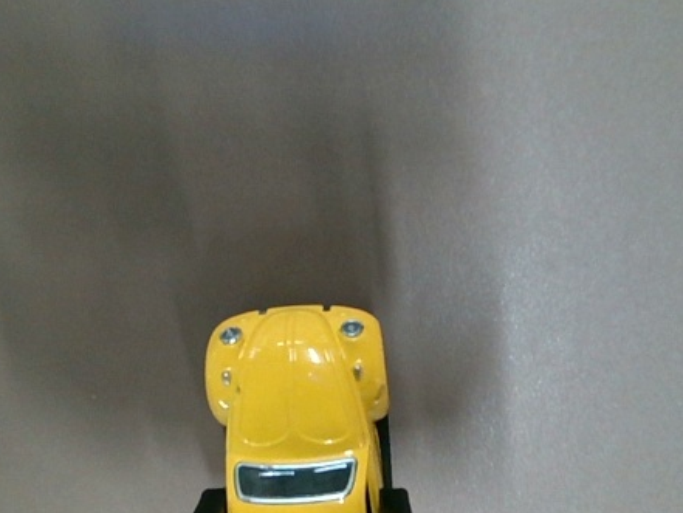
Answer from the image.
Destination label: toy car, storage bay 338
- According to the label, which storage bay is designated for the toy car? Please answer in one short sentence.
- The toy car is designated for storage bay 338.
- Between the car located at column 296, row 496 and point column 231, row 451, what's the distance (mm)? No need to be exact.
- About 18 millimetres.
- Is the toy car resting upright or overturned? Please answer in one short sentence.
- The toy car is upright.
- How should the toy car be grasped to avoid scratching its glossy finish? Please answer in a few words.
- Gently, by both sides.
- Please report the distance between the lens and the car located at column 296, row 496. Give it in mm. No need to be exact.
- About 127 millimetres.
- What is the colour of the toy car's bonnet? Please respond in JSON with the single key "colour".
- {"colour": "yellow"}
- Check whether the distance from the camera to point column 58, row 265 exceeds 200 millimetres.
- No.
